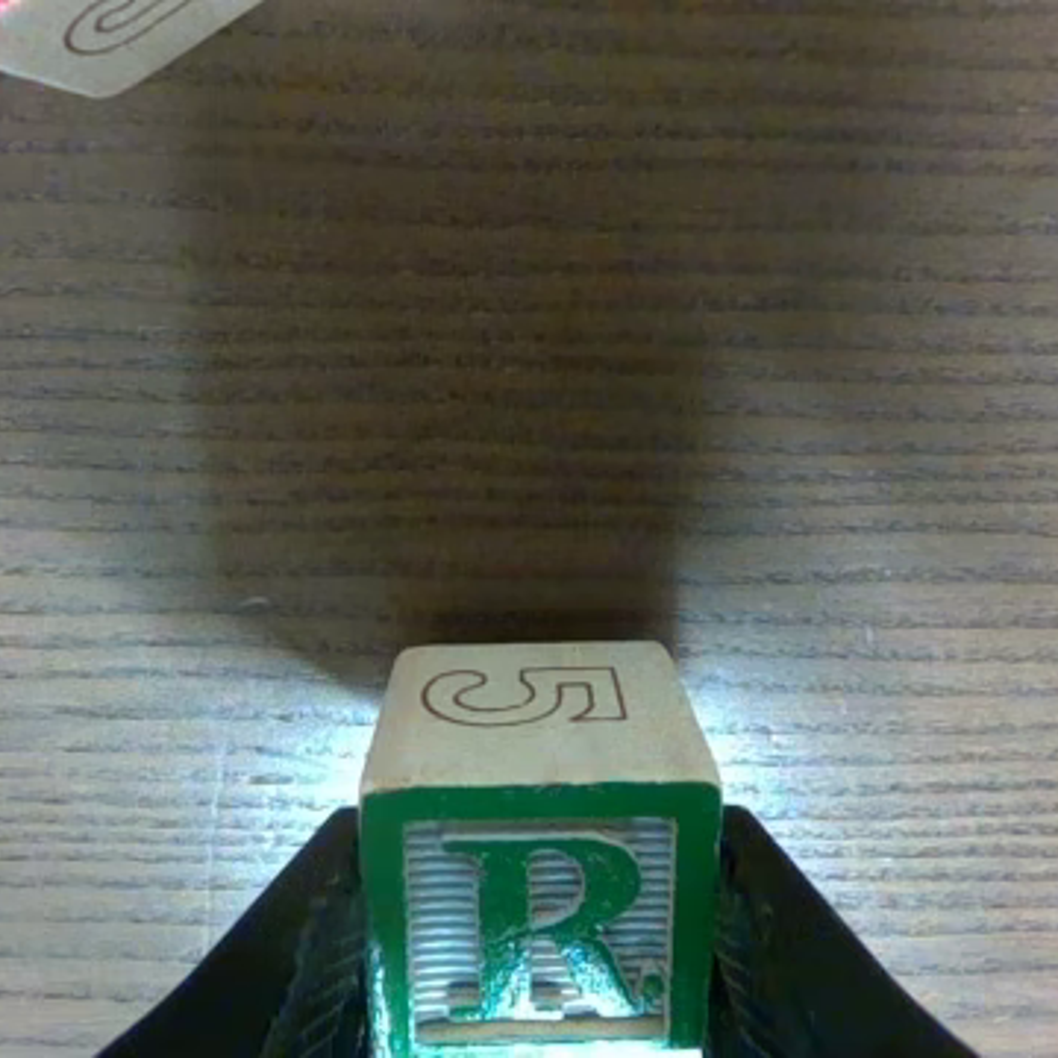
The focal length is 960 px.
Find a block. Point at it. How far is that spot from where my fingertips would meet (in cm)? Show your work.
Where the fingertips would meet: pixel (512, 868), depth ≈ 9.5 cm
Block: pixel (545, 797), depth ≈ 7.5 cm
Ahead = object depth − fingertip depth = 7.5 − 9.5 = -2.0 cm
Right of the fingertips ≈ 0.3 cm
Down from the fingertips ≈ -1.3 cm
Total distance = √(ahead² + right² + down²) = √((-2.0)² + 0.3² + (-1.3)²) = 2.4 cm
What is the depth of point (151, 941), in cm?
12.2
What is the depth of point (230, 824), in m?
0.117
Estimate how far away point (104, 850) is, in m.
0.117
